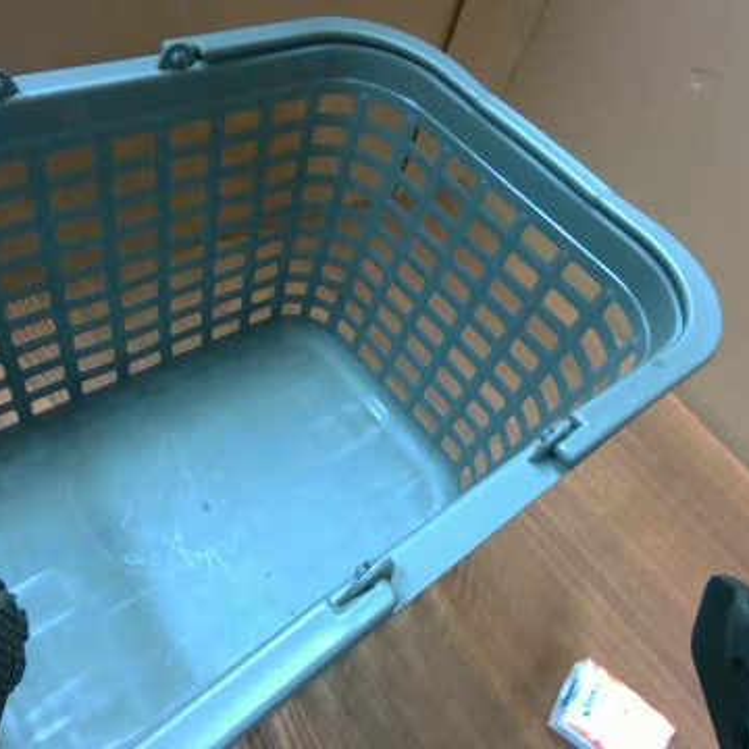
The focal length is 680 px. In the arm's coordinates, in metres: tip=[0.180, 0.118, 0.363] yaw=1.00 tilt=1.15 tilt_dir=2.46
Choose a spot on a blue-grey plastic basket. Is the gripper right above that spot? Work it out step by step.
Blue-grey plastic basket: pixel (175, 323)
Where the gripper would land: below the picture
Gap right in the picture ≈ -0.066 m
Gap up in the picture ≈ 0.310 m
Picture right, in the arm's axes = (cos(yaw), sin(yaw)) = (cos(1.00), sin(1.00)) = (0.540, 0.841)
Picture up, in the arm's axes = (-sin(yaw), cos(yaw)) = (-0.841, 0.540)
Move = gap right * picture right + gap up * picture up = -0.066 * (0.540, 0.841) + 0.310 * (-0.841, 0.540) = (-0.296, 0.112) m
Goal = tip + move = (0.180, 0.118) + (-0.296, 0.112) = (-0.116, 0.230) m
Distance to move = sqrt((-0.296)^2 + 0.112^2) = 0.316 m
Lined up (within 0.02 m)? 0.316 >= 0.02, so no
